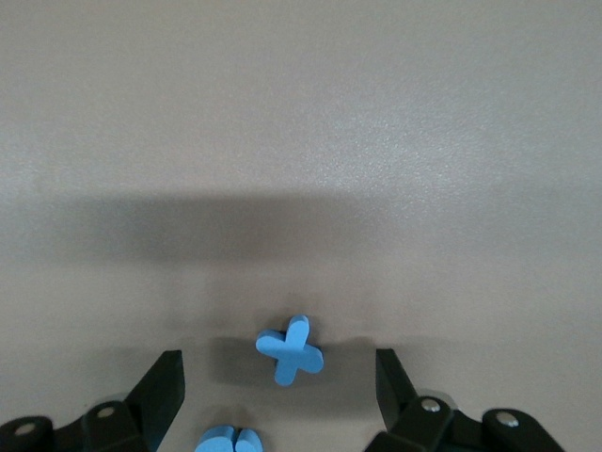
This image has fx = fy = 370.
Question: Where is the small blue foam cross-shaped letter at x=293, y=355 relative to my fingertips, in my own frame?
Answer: right 0.007m, up 0.007m, back 0.010m

